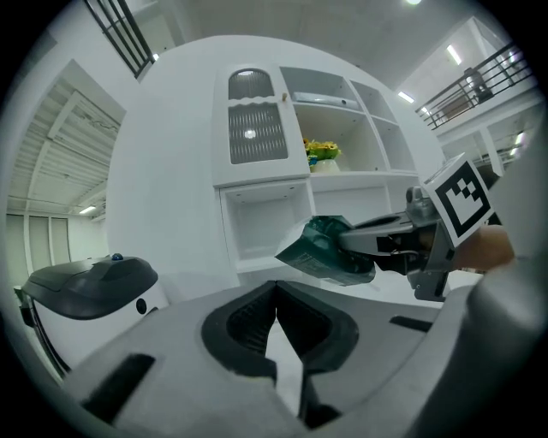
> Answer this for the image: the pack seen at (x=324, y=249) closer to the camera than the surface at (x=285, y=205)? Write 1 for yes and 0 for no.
1
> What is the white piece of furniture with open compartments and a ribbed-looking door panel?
It is a cabinet with shelves.
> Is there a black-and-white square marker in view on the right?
Yes, a black-and-white square marker is visible on the right.
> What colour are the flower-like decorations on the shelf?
Mostly yellow, with some green
